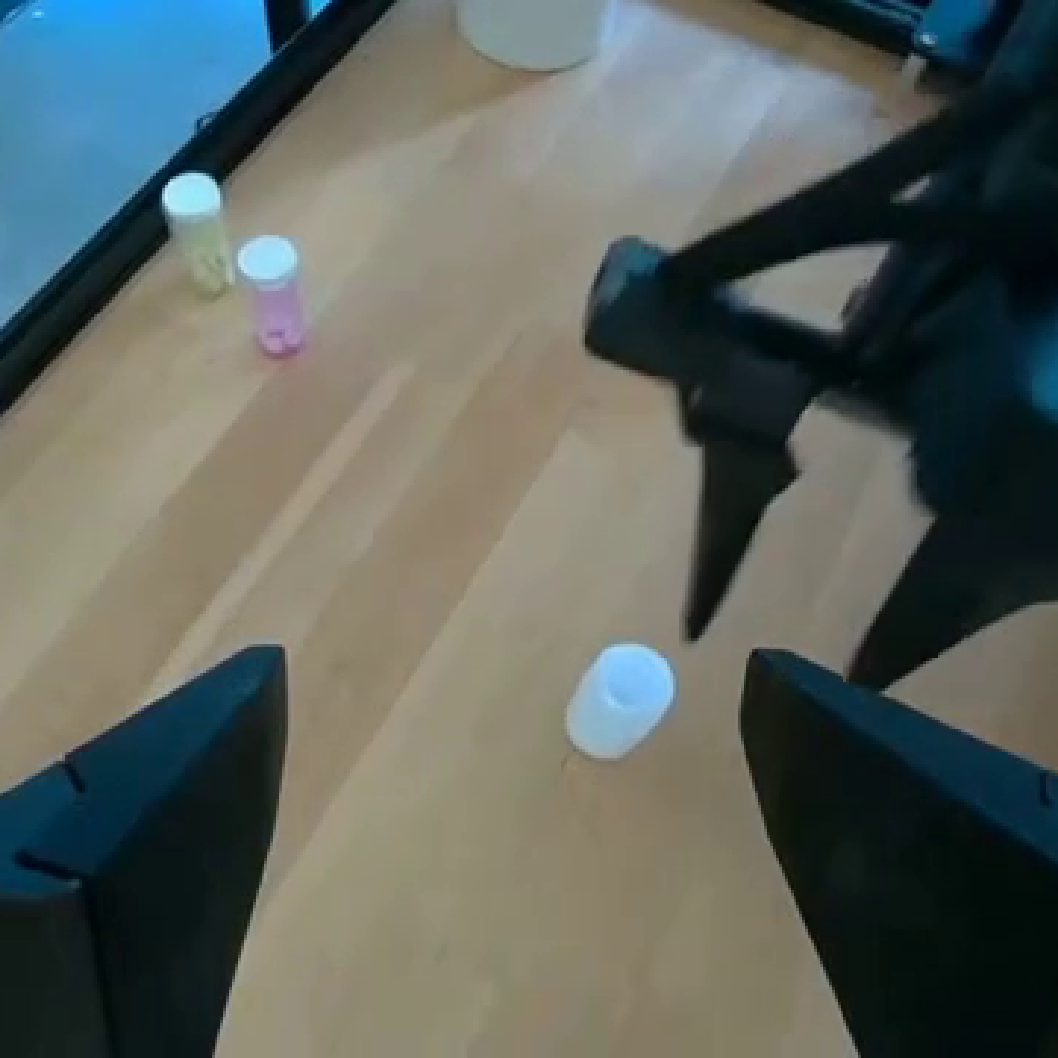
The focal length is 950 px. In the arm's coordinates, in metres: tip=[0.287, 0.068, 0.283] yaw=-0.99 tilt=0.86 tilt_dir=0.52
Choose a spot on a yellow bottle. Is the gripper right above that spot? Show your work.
Yellow bottle: at (195, 227)
Going straight down, the gripper lands at: (411, 961)
Error right in the picture ≈ -0.109 m
Error up in the picture ≈ 0.318 m
Picture right, in the arm's axes = (cos(yaw), sin(yaw)) = (cos(-0.99), sin(-0.99)) = (0.549, -0.836)
Picture up, in the arm's axes = (-sin(yaw), cos(yaw)) = (0.836, 0.549)
Move = error right · picture right + error up · picture up = -0.109 · (0.549, -0.836) + 0.318 · (0.836, 0.549) = (0.206, 0.266) m
Target = tip + move = (0.287, 0.068) + (0.206, 0.266) = (0.493, 0.334) m
Distance to move = √(0.206² + 0.266²) = 0.336 m
Lined up (within 0.02 m)? 0.336 ≥ 0.02, so no
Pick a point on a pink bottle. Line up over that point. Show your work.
Pink bottle: at (265, 295)
Going straight down, the gripper lands at: (411, 961)
Error right in the picture ≈ -0.073 m
Error up in the picture ≈ 0.279 m
Picture right, in the arm's axes = (cos(yaw), sin(yaw)) = (cos(-0.99), sin(-0.99)) = (0.549, -0.836)
Picture up, in the arm's axes = (-sin(yaw), cos(yaw)) = (0.836, 0.549)
Move = error right · picture right + error up · picture up = -0.073 · (0.549, -0.836) + 0.279 · (0.836, 0.549) = (0.193, 0.214) m
Target = tip + move = (0.287, 0.068) + (0.193, 0.214) = (0.480, 0.282) m
Distance to move = √(0.193² + 0.214²) = 0.288 m
Lined up before moving (within 0.02 m)? 0.288 ≥ 0.02, so no
